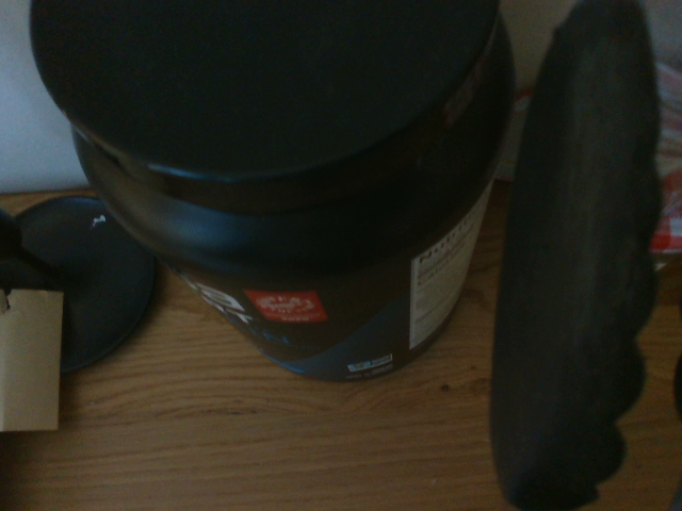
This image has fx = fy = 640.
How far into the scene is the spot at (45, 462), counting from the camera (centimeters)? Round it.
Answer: That's 34 cm.
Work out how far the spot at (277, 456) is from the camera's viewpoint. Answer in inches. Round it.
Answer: Close to 13 in.
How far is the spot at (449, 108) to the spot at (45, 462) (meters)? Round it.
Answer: Looks like 0.30 m.
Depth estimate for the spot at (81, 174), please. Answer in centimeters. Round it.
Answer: It's 38 cm away.
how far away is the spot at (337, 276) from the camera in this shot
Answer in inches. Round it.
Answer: The spot at (337, 276) sits about 7 in away.
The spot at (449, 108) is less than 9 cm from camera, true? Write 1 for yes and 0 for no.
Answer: 0
